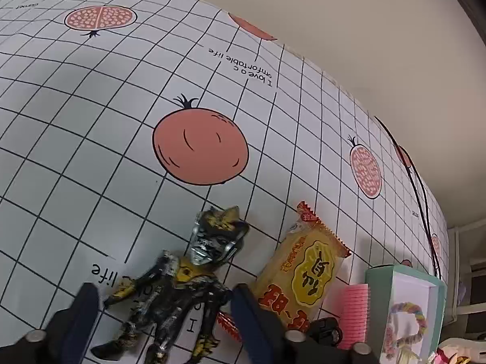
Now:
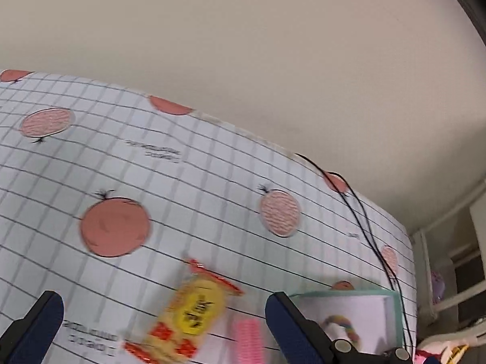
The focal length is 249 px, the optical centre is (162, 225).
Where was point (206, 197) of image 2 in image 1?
[303, 132]
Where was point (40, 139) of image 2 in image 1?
[92, 33]
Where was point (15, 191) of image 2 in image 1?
[53, 87]
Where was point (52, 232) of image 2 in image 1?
[109, 142]
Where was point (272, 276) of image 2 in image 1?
[361, 239]
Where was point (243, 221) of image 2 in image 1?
[338, 170]
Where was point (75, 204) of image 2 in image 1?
[145, 108]
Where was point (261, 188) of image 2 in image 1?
[350, 139]
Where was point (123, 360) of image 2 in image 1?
hidden
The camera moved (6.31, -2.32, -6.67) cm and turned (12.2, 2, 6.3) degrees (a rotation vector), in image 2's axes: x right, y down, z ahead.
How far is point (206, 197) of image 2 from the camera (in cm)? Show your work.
Same point in image 1: (303, 132)
Lens distortion: too large to triangulate
Estimated depth ≈ 27.0 cm
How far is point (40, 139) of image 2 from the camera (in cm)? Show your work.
Same point in image 1: (92, 33)
Lens distortion: too large to triangulate
Estimated depth ≈ 26.9 cm
